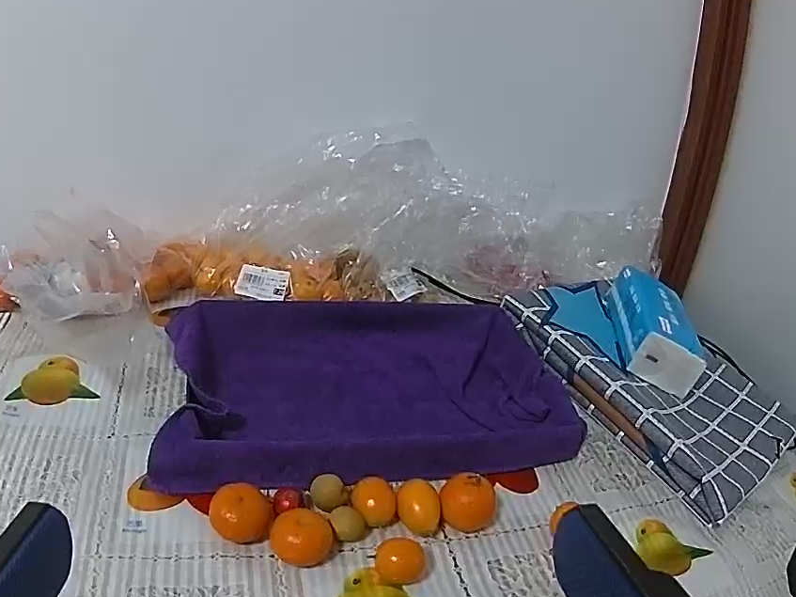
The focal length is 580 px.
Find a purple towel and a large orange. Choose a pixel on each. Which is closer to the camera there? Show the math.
Purple towel: at (294, 388), depth ≈ 51.8 cm
Large orange: at (300, 533), depth ≈ 35.8 cm
Compare the depths: 35.8 < 51.8
Closer: large orange
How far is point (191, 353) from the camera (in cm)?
49.6
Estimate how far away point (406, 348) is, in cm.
58.3
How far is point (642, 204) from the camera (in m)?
0.78
